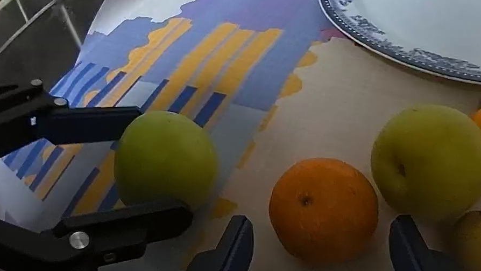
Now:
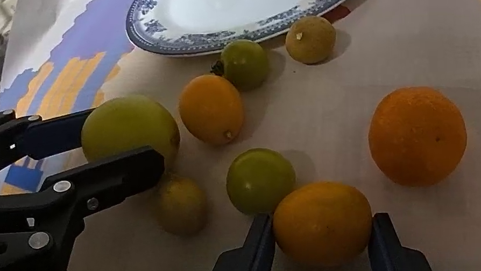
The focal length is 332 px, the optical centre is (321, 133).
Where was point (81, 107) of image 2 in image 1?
[262, 88]
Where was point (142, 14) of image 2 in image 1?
[341, 5]
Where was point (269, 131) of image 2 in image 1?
out of view
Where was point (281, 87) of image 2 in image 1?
out of view
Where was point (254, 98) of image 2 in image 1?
out of view
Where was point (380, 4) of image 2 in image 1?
out of view
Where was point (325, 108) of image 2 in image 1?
out of view
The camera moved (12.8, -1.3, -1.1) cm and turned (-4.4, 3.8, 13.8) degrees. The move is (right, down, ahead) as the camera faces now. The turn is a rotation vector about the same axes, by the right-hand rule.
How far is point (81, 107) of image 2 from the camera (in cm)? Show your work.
Same point in image 1: (262, 88)
Lens distortion: too large to triangulate
Depth by eye ~ 20.7 cm
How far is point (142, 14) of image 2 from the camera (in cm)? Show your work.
Same point in image 1: (341, 5)
Lens distortion: too large to triangulate
Depth by eye ~ 24.3 cm
